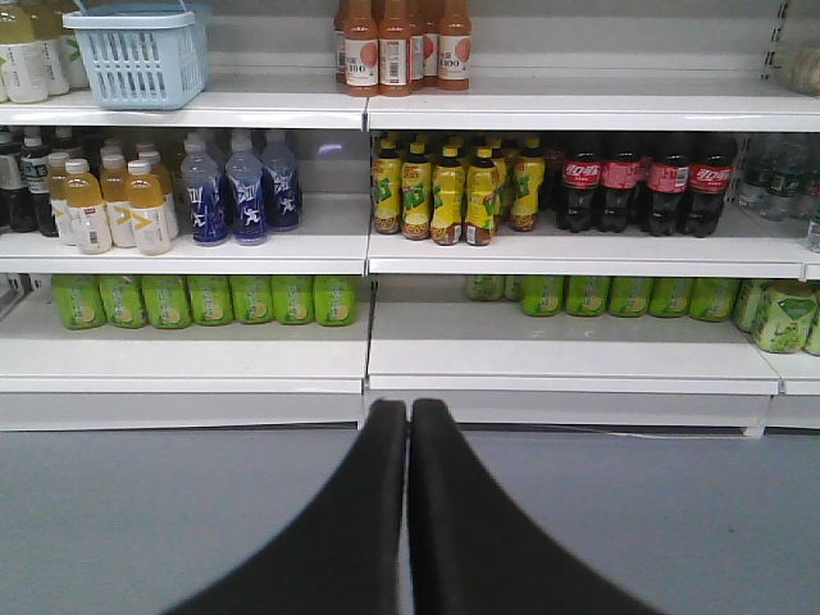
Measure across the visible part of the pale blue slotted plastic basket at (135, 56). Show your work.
Real size ≈ 23.1 cm
Edges: (82, 56), (206, 56)
Apparent size = 206 - 82 = 124 px
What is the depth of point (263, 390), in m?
1.361
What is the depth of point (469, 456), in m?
0.092
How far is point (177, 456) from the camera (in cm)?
135.5
